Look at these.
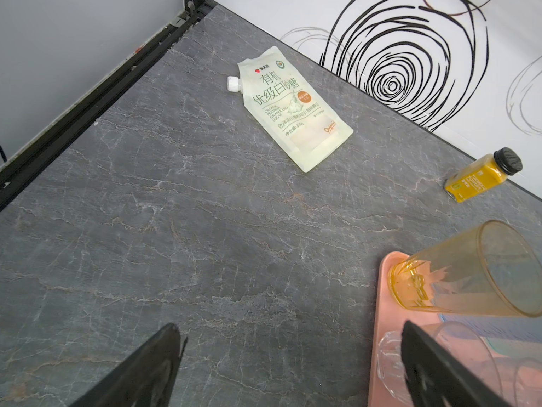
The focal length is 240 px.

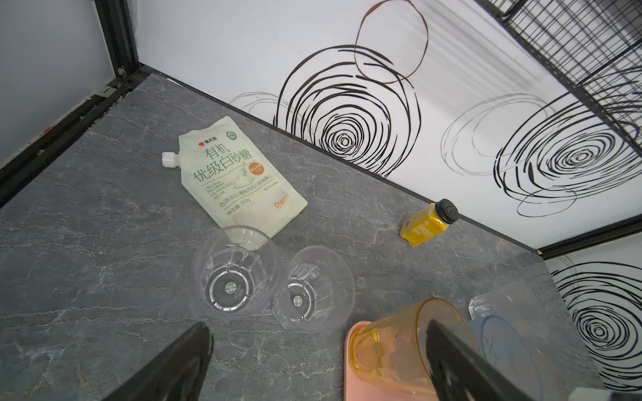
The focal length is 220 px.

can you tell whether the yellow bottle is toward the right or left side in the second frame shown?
Right.
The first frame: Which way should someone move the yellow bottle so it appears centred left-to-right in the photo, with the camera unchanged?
Left.
